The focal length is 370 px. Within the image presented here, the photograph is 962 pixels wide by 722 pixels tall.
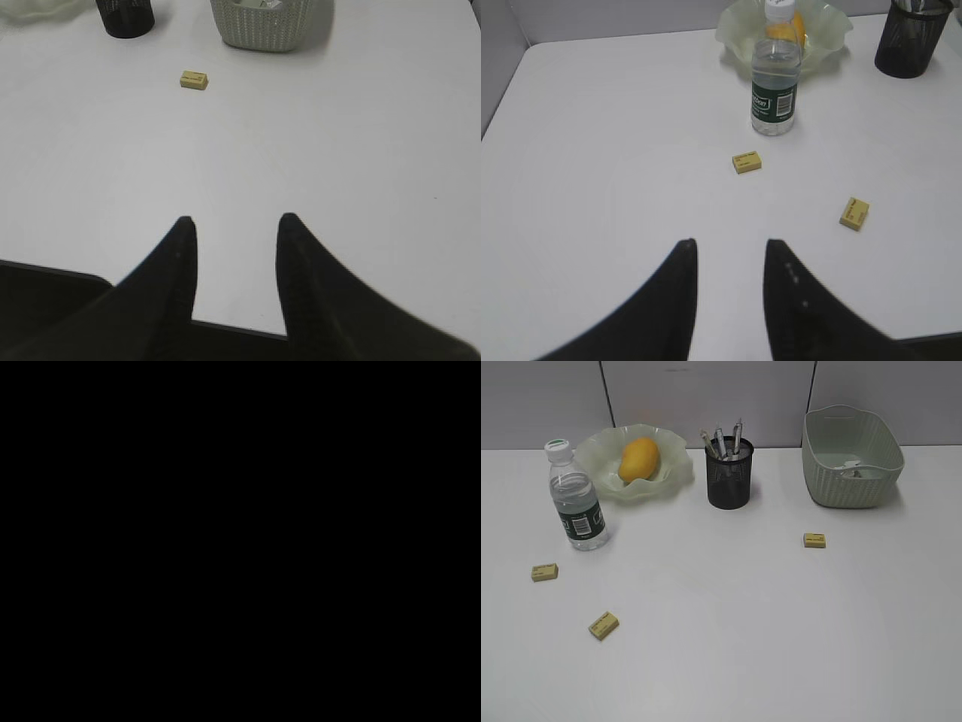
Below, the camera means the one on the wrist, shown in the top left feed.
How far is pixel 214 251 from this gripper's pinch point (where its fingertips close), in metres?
0.236

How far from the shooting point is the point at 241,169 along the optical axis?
1.332 feet

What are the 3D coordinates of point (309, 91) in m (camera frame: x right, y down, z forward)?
(0.088, -0.098, 0.481)

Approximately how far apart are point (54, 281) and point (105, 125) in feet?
0.634

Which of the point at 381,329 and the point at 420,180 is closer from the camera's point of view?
the point at 381,329

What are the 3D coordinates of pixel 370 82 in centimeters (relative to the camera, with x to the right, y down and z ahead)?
(16.8, -11.0, 48.6)

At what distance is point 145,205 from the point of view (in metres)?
0.382

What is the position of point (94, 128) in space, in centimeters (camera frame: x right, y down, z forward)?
(-17.9, -4.6, 45.1)

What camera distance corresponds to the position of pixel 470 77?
0.486 m

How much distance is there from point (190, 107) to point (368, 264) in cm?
27.7

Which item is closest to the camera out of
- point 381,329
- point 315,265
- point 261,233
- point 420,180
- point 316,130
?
point 381,329

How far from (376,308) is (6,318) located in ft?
1.166

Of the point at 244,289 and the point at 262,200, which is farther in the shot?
the point at 262,200

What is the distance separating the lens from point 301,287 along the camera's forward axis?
0.089 meters

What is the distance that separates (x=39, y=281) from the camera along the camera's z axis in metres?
0.339

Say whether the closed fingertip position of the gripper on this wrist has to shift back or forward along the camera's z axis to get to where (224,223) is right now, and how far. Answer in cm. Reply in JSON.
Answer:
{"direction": "forward", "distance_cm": 24.6}

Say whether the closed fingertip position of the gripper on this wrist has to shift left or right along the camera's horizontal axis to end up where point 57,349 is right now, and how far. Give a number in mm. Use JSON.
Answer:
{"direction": "left", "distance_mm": 27}

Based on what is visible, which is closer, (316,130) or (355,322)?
(355,322)

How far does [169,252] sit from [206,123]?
36.7 cm

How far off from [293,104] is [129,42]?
0.271 meters

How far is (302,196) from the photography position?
38.3 centimetres

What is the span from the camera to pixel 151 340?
0.062 meters

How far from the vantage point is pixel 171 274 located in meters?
0.084

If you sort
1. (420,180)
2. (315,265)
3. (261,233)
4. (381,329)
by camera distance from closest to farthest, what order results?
(381,329) < (315,265) < (261,233) < (420,180)

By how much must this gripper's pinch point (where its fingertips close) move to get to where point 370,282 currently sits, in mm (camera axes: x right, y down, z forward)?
(115, 77, 208)

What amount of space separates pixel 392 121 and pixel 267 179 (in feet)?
0.566

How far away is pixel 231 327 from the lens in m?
0.311
